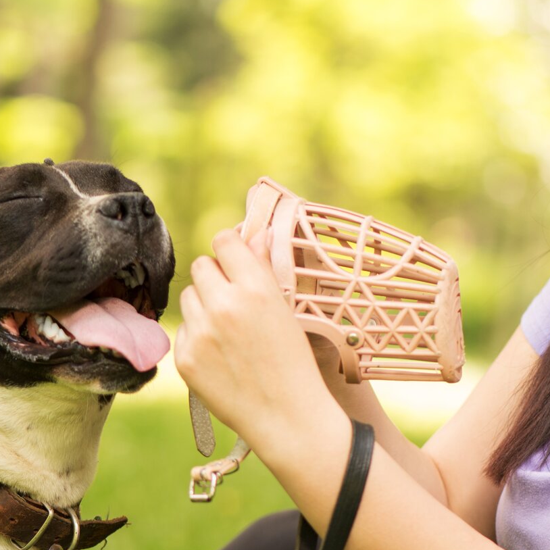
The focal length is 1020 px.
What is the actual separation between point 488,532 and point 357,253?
3.73ft

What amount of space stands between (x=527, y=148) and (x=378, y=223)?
29.9 feet

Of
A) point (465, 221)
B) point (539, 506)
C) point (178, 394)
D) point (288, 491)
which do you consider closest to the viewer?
point (288, 491)

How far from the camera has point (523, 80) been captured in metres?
10.7

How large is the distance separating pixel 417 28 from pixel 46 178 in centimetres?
1152

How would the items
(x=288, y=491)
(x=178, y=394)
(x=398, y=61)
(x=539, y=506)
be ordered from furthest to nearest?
(x=398, y=61)
(x=178, y=394)
(x=539, y=506)
(x=288, y=491)

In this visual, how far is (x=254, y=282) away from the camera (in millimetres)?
1602

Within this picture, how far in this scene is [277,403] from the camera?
1.60 m

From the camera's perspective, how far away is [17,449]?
223cm

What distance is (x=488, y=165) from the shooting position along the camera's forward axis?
674 inches

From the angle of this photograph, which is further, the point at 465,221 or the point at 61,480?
the point at 465,221

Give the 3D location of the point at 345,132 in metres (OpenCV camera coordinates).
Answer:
(1.01, -2.06, 14.54)

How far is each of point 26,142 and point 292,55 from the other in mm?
3931

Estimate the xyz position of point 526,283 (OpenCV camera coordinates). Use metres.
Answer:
(3.17, 0.11, 12.73)

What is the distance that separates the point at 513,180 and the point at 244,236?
17.4 meters

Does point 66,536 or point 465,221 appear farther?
point 465,221

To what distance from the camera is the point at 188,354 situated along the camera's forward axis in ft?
5.42

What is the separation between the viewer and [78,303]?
218 centimetres

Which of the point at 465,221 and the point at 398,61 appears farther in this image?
the point at 465,221

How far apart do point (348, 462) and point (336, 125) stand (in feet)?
44.0

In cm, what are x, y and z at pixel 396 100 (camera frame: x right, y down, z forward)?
(168, -241, 1392)

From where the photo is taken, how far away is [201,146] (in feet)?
55.7

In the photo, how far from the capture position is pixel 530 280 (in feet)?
42.3
